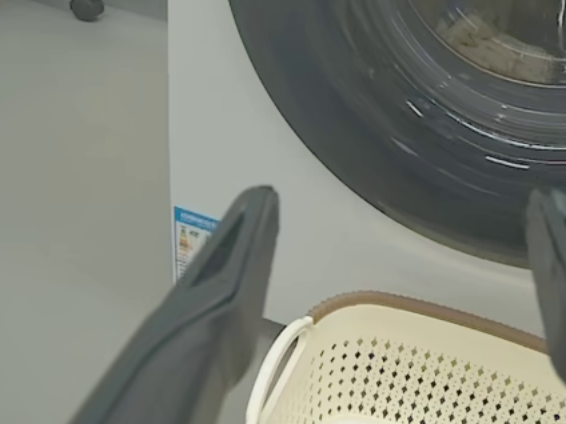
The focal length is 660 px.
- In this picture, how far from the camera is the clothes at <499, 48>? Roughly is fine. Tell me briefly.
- I'd estimate 47 cm.
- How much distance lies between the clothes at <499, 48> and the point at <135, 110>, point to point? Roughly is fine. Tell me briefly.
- Somewhere around 75 cm.
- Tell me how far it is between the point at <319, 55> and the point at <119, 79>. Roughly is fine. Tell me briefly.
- They're about 79 cm apart.
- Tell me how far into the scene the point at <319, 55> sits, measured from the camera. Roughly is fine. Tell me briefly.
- The depth is 48 cm.
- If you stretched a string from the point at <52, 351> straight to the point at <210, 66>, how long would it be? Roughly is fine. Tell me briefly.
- Best guess: 35 cm.
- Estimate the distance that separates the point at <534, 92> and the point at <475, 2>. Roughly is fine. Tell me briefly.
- Roughly 9 cm in a straight line.
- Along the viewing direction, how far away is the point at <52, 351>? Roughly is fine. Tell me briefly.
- I'd estimate 72 cm.
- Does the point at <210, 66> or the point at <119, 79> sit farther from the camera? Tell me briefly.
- The point at <119, 79> sits farther back.
